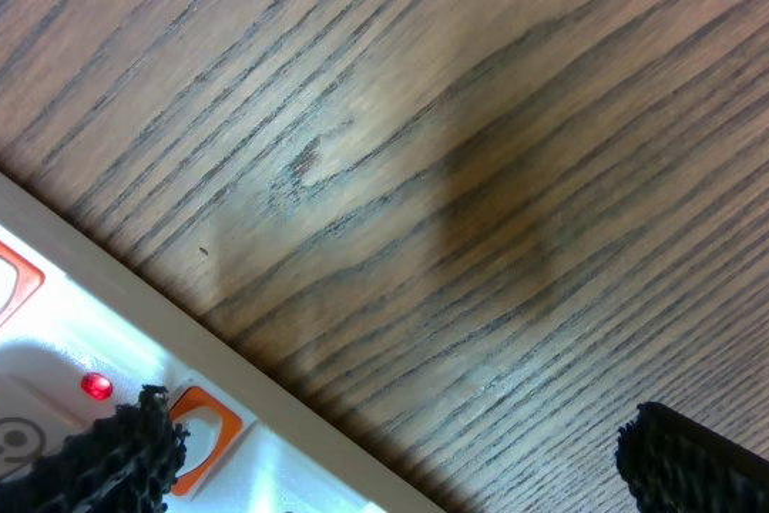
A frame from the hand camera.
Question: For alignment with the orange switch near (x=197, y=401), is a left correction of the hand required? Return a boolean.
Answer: true

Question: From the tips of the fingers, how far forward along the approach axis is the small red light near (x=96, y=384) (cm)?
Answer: about 0.7 centimeters

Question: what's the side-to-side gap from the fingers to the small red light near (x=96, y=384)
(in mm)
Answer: left by 68 millimeters

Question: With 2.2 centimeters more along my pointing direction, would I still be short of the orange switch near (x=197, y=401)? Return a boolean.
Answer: false

